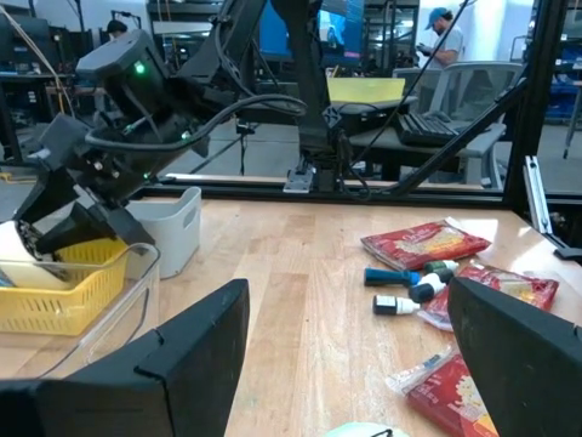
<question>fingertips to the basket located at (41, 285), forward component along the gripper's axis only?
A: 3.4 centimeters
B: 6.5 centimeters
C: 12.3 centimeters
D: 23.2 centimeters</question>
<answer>D</answer>
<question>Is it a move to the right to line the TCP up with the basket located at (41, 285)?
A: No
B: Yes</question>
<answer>A</answer>
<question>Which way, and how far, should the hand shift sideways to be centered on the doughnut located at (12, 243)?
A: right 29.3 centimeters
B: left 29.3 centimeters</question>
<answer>B</answer>
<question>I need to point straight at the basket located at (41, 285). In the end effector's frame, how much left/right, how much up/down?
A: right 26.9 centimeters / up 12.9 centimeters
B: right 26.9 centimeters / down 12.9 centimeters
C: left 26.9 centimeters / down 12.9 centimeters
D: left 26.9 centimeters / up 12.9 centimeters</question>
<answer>C</answer>
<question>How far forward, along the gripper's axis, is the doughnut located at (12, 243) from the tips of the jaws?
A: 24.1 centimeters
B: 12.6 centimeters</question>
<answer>A</answer>
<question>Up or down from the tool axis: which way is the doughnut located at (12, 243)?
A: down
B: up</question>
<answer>A</answer>
